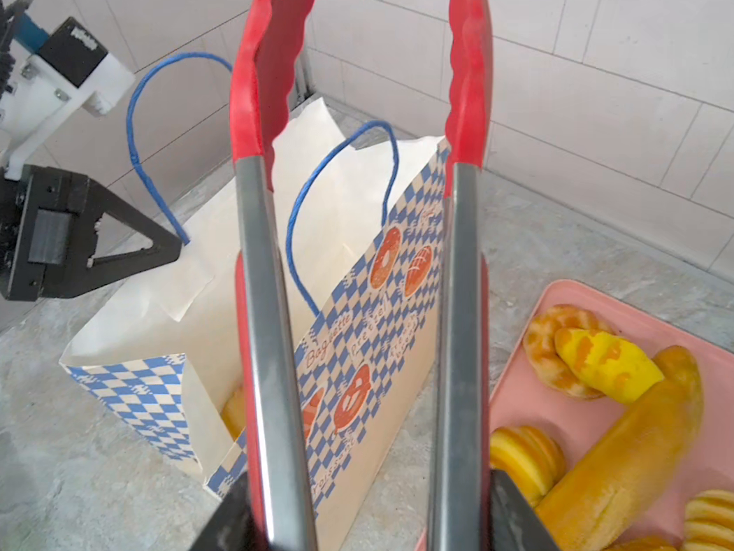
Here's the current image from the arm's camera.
Input: Someone who gets it right says the baguette at 623,452 is on which side of the gripper in the camera view, left or right?
A. right
B. left
Output: A
Input: Should someone behind the camera, looking the same way, grab the baguette at 623,452 with their right or left hand if they want to reach across their body?
A. left
B. right
Output: A
